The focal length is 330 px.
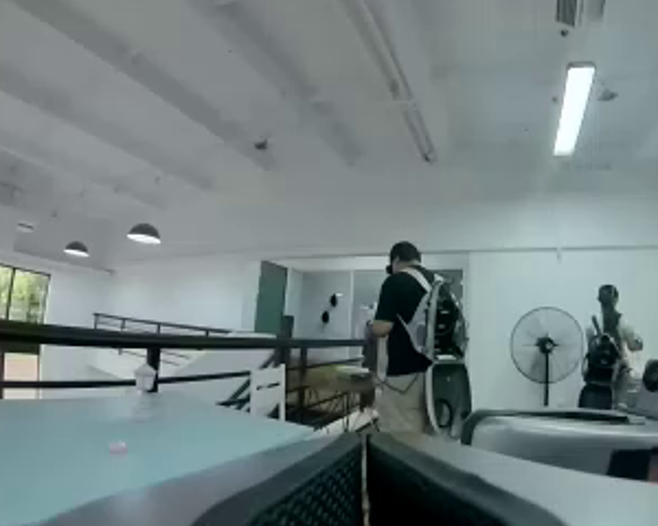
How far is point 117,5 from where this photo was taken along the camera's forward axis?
2.397m

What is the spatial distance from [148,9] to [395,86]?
2.472 m

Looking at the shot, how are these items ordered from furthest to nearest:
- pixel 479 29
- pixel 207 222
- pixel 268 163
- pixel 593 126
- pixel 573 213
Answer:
pixel 207 222, pixel 268 163, pixel 573 213, pixel 593 126, pixel 479 29

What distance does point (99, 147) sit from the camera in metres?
4.574

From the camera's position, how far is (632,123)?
2557mm

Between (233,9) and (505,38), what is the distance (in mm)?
2340

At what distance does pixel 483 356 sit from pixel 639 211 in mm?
2578

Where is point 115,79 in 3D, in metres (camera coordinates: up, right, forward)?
(2.195, -2.592, 3.393)

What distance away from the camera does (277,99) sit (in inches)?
149.75

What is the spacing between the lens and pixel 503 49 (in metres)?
2.350

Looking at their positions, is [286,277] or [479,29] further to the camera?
[286,277]

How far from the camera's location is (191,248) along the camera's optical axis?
6173mm

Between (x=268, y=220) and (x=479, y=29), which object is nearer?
(x=479, y=29)

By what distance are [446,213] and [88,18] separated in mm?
4574

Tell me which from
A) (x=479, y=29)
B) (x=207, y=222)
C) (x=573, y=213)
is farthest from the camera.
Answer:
(x=207, y=222)

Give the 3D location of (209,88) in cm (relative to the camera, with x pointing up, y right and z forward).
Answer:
(209.5, -145.7, 367.7)

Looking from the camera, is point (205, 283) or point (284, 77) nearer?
point (284, 77)

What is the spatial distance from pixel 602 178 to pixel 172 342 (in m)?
4.625

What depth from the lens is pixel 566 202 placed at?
337.8cm

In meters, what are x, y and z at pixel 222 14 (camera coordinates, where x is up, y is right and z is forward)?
(2.179, -0.963, 2.493)

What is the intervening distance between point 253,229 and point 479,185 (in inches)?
143.00

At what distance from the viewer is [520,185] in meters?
3.684

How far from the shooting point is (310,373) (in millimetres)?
2871
